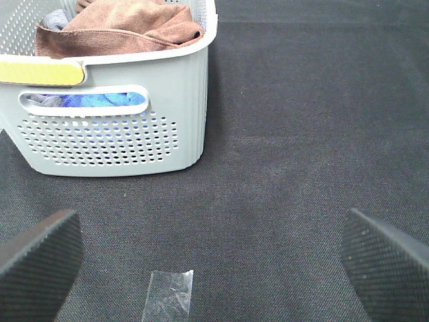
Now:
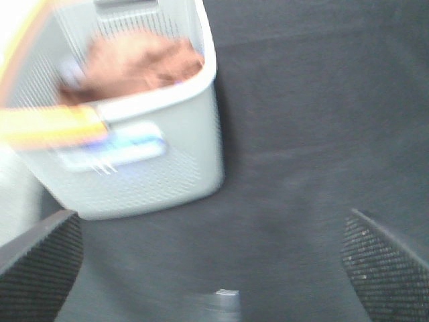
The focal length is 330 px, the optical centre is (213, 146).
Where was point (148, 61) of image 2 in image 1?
[140, 17]
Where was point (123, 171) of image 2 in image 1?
[94, 126]
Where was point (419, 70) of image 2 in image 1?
[418, 77]
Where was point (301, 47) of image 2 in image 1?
[302, 36]
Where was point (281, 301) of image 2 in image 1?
[245, 289]
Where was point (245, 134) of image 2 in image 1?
[233, 114]
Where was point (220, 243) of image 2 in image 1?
[190, 221]
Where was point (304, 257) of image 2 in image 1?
[276, 246]
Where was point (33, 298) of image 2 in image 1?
on the gripper
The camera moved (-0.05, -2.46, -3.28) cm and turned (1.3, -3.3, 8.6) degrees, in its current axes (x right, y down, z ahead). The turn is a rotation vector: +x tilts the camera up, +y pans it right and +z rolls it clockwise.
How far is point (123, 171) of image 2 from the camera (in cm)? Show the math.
Match in image 1: (94, 126)
Lens distortion: small
Corrected for the turn = (94, 126) rotated by (-1.3, 3.3, -8.6) degrees = (114, 150)
Parallax in y = 150 - 171 = -21 px
Pixels from centre = 150 - 146 = 4 px
Depth = (focal length · move down - pixels from centre · move ahead) / parallax = (330 · (-2.46) - 4 · (-3.28)) / (-21) = (-811.8 - (-13.12)) / (-21) = -798.68 / (-21) = 38.0 cm
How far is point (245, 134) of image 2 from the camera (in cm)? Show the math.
Match in image 1: (233, 114)
Lens distortion: small
Corrected for the turn = (233, 114) rotated by (-1.3, 3.3, -8.6) degrees = (248, 117)
Parallax in y = 117 - 134 = -17 px
Pixels from centre = 117 - 146 = -29 px
Depth = (focal length · move down - pixels from centre · move ahead) / parallax = (330 · (-2.46) - (-29) · (-3.28)) / (-17) = (-811.8 - 95.12) / (-17) = -906.92 / (-17) = 53.3 cm
